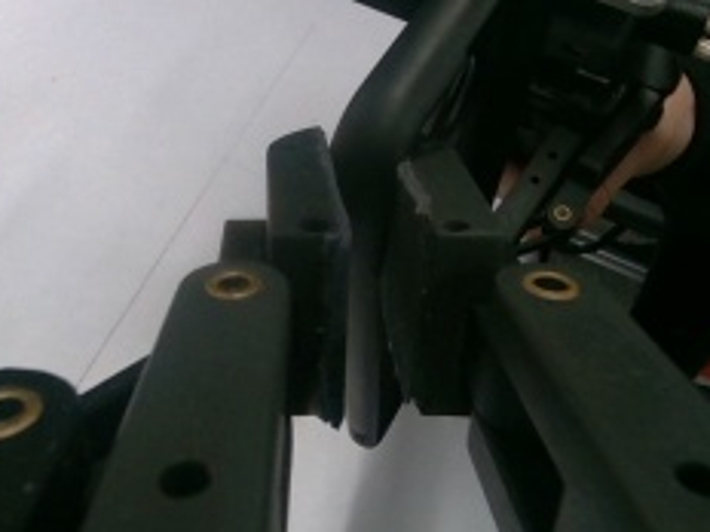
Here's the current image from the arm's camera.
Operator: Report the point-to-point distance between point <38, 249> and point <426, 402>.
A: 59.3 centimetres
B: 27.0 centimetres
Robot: B
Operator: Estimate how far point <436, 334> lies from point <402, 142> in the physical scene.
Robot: 3.3 centimetres
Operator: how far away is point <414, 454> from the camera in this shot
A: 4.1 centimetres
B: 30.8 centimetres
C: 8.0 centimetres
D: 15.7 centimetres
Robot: B
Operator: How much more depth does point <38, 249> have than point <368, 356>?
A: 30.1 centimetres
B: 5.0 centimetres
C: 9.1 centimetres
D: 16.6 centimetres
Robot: D
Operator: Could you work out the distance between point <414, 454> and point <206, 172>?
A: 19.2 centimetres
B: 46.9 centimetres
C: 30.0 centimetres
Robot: A
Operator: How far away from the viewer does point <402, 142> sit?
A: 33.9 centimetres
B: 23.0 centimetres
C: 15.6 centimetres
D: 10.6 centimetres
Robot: D
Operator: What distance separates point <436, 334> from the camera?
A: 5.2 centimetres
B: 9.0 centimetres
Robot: B
